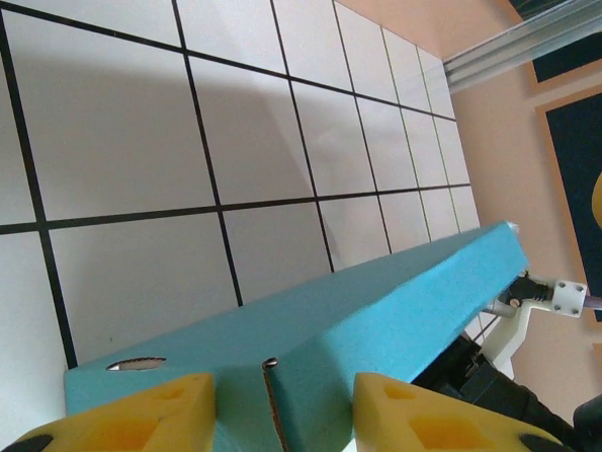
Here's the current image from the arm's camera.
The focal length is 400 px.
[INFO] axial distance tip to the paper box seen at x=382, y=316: 2.6 centimetres
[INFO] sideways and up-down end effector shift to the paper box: Right 2.9 centimetres, up 0.2 centimetres
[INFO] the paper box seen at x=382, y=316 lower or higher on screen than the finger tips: Higher
